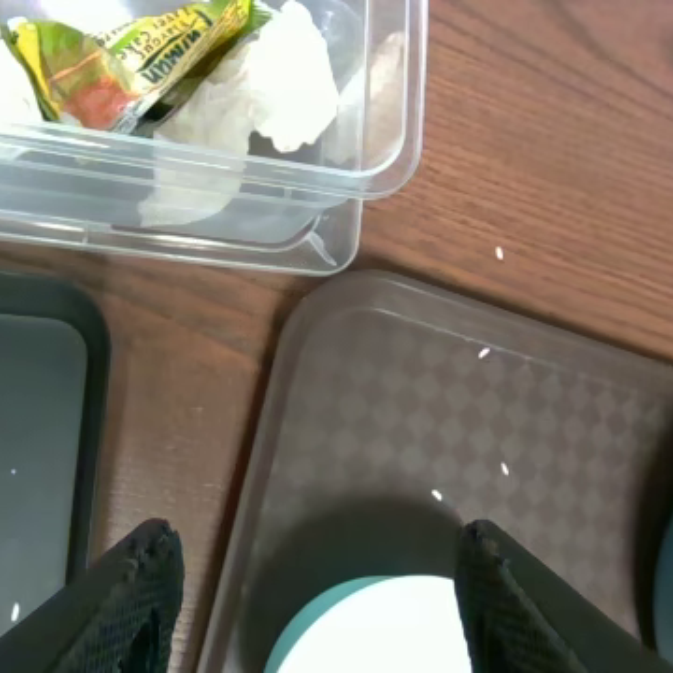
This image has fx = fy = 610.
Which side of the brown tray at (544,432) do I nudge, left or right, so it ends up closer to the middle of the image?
right
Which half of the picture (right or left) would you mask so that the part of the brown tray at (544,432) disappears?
right
